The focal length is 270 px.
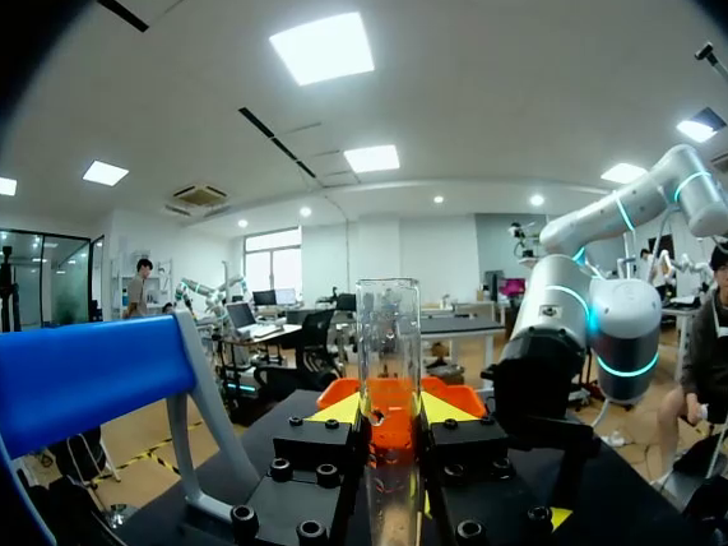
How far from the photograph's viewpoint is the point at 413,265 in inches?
206.30

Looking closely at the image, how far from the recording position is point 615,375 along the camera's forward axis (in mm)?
218

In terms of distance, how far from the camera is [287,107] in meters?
2.015

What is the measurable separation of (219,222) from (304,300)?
2391mm

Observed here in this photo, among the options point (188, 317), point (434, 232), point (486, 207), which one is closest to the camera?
point (188, 317)

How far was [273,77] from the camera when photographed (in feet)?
5.200

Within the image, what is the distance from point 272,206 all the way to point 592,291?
15.176 ft

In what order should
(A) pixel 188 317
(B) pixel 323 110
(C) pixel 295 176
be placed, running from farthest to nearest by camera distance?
(C) pixel 295 176 > (B) pixel 323 110 > (A) pixel 188 317

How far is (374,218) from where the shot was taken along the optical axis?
542.1cm

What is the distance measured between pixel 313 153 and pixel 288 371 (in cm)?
247.9

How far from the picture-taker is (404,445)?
0.079m

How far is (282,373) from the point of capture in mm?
1432

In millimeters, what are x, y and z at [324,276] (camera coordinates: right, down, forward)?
(-813, 62, 5550)

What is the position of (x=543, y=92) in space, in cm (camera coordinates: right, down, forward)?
(148.3, -162.6, 156.7)

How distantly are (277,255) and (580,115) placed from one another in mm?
5868

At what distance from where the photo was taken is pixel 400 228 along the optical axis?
5335 mm

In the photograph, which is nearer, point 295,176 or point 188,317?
point 188,317

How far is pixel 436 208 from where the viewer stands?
4904 mm

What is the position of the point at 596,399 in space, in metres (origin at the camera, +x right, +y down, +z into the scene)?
(1.983, 1.066, 1.494)

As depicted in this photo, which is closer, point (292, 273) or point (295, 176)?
point (295, 176)

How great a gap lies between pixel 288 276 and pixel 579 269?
5.763 m

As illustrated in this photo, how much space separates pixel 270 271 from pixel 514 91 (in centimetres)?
550.4

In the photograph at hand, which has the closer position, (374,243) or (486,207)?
(486,207)
